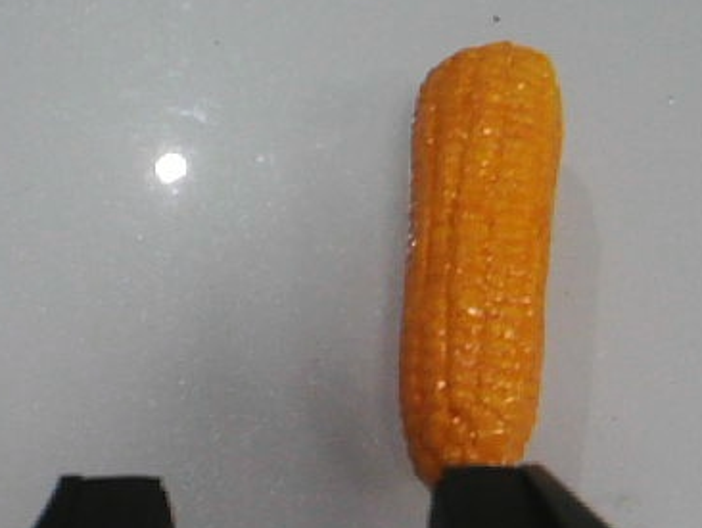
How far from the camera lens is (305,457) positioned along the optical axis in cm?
28.0

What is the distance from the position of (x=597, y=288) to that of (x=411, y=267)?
6.5cm

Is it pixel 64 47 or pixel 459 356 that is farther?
pixel 64 47

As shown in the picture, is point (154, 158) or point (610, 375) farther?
point (154, 158)

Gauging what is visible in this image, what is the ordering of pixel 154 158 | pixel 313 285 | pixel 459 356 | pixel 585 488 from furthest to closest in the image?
1. pixel 154 158
2. pixel 313 285
3. pixel 585 488
4. pixel 459 356

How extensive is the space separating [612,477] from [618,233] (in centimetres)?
7.7

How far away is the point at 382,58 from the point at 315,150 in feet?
0.14

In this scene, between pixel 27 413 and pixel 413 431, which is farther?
pixel 27 413

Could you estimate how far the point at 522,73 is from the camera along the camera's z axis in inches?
10.95

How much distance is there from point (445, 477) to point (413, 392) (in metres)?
0.14

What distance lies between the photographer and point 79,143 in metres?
0.33

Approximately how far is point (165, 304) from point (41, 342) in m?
0.04

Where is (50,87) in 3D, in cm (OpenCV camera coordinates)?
(-11.0, -6.5, 34.0)

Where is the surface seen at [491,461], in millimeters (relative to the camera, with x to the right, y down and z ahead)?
(36, 51, 244)

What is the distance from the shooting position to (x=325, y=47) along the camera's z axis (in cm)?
34.0

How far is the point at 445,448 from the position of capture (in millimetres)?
248

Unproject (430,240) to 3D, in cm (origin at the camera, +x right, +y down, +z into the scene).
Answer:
(2.2, -0.6, 26.3)

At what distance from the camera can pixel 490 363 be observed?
0.816 feet

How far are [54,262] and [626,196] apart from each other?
18.8 cm

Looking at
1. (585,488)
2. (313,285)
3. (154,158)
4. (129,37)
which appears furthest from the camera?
(129,37)

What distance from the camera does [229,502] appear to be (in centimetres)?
27.6

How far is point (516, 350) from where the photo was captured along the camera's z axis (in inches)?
9.88

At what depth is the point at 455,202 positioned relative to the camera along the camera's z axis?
0.26 m
